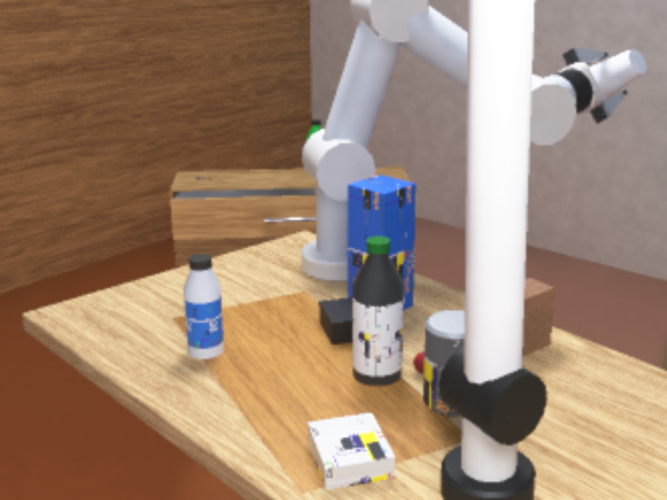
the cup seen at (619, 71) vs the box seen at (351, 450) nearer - The box
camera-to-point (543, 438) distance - 100.6 centimetres
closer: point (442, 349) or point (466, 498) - Point (466, 498)
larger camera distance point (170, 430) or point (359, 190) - Point (359, 190)
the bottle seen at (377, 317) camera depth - 109.1 centimetres
